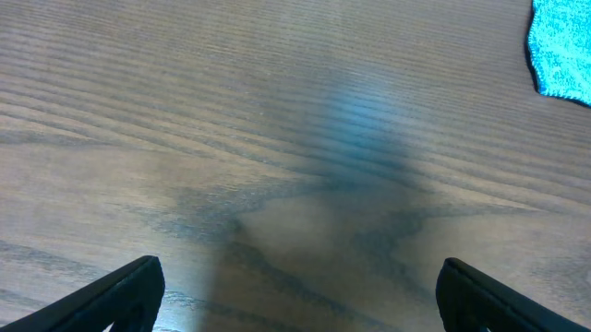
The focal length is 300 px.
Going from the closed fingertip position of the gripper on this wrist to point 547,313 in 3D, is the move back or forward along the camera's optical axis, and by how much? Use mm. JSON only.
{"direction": "back", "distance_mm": 34}

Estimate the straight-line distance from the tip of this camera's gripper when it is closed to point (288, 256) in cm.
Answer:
6.2

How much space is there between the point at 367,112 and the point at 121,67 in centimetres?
15.9

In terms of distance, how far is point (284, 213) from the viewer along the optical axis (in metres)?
0.164

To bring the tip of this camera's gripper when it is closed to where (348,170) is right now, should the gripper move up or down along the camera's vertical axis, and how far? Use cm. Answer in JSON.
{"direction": "up", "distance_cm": 3.2}

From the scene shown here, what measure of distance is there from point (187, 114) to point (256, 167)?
0.054 m

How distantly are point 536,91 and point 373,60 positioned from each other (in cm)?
11.8

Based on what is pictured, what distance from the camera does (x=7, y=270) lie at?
144 mm

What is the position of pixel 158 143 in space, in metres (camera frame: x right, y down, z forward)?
(-0.080, -0.014, 0.173)

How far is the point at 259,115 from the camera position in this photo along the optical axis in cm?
18.4

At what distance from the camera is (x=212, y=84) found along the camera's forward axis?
7.47 inches

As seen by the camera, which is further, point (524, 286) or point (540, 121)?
point (540, 121)

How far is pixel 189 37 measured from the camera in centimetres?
20.1

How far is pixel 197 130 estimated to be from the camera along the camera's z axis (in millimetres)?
178

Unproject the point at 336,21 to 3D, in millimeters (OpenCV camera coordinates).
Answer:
(28, -106, 217)

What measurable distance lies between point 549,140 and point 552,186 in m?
0.033

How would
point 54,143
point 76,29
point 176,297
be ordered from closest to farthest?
point 176,297 < point 54,143 < point 76,29

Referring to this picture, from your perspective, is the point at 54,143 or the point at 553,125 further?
the point at 553,125

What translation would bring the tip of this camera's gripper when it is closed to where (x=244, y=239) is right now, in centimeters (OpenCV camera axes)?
(-2.7, 0.4, 6.2)

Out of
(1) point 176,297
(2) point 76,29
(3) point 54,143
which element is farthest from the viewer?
(2) point 76,29

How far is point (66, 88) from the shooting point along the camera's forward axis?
0.180 metres

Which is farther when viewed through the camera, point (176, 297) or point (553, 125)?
point (553, 125)

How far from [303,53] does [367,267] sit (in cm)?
14.2

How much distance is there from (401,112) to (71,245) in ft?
0.659

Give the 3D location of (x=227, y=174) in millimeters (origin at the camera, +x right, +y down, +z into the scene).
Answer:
(-39, 4, 169)

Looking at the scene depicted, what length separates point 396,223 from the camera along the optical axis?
0.548ft

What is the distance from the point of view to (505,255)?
16.6 cm
